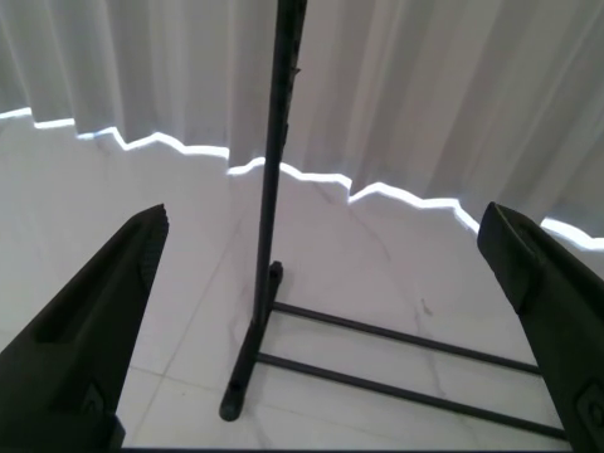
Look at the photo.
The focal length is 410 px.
**What's the z-distance of point column 125, row 52 from the camera?**
About 1.26 m from the camera.

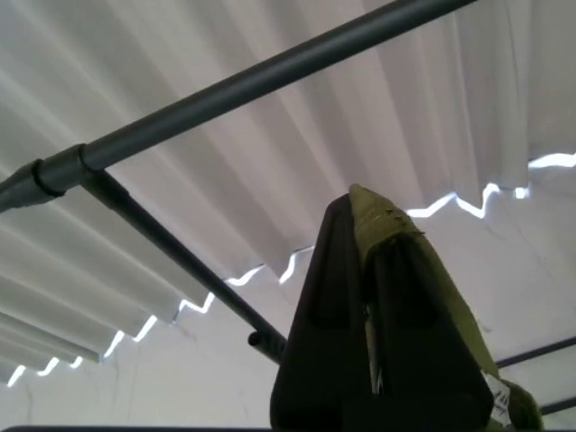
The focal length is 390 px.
**What's the z-distance of point column 135, row 100 from the camera?**
About 1.05 m from the camera.

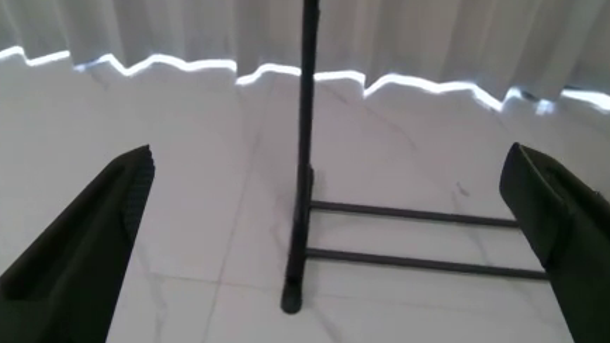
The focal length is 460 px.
**What's the z-distance of point column 165, row 10 from the camera?**
About 1.46 m from the camera.

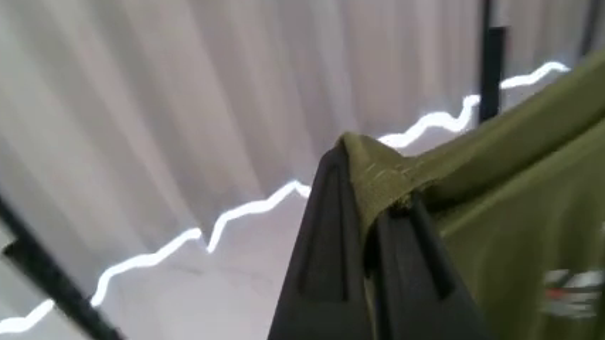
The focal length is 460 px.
**What's the z-distance of point column 251, row 240 from the camera?**
About 1.50 m from the camera.

